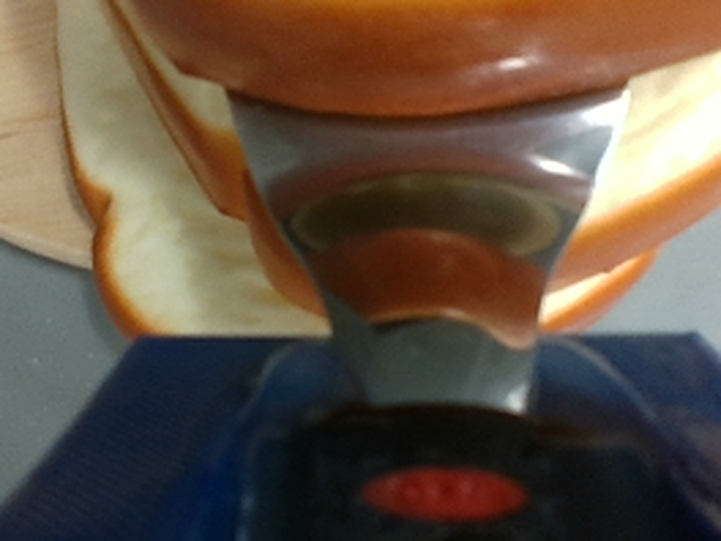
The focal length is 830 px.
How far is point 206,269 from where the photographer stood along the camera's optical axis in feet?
0.42

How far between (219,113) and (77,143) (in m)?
0.04

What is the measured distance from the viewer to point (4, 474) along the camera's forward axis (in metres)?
0.15

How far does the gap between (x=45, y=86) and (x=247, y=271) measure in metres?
0.06

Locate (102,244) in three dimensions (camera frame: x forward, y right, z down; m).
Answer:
(0.129, -0.040, -0.004)

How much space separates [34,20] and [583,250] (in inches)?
4.53

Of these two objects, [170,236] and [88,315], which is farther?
[88,315]

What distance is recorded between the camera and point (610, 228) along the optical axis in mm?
110

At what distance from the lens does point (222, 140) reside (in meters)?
0.11

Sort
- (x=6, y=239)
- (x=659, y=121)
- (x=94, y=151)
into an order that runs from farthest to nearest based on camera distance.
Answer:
(x=6, y=239)
(x=94, y=151)
(x=659, y=121)

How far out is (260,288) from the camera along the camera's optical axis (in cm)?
12.6

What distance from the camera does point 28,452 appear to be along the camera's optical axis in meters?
0.16

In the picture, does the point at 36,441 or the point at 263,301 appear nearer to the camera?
the point at 263,301

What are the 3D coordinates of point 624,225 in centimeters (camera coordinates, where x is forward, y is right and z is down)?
(11.1, 3.5, -0.6)

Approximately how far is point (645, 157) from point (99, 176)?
82 mm

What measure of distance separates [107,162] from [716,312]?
117 mm

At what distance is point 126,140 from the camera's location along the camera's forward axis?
0.436 ft

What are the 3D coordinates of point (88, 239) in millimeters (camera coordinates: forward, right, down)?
(150, -49, -6)

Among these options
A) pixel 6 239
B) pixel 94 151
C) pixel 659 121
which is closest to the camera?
pixel 659 121

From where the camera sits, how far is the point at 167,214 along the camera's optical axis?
0.13 m

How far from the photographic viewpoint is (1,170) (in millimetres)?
154
